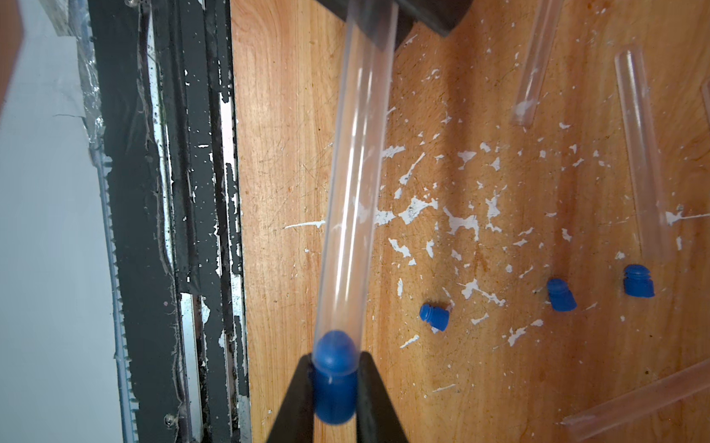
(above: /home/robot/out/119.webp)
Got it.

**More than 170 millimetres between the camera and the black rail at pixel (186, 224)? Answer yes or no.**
yes

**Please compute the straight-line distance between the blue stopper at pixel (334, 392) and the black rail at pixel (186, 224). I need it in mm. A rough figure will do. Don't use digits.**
two hundred twenty-three millimetres

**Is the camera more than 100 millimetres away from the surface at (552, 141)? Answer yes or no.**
yes

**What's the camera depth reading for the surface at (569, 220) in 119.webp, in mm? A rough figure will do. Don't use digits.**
two hundred thirty-nine millimetres

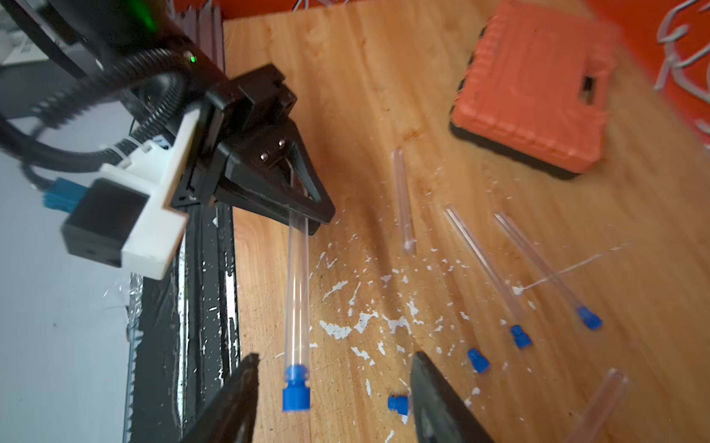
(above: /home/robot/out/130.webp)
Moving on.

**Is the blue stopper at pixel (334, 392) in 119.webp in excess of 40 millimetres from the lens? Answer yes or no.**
yes

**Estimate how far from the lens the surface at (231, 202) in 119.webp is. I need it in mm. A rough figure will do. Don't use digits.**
two hundred forty millimetres

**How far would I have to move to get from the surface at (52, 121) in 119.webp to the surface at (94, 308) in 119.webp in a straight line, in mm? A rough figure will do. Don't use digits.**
one hundred sixty-three millimetres

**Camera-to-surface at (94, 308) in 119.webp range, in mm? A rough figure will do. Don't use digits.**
two hundred fifty-seven millimetres

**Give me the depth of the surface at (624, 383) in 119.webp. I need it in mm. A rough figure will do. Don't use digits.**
two hundred sixty-four millimetres

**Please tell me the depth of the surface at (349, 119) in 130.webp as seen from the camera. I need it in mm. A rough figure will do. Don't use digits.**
four hundred fifty-nine millimetres

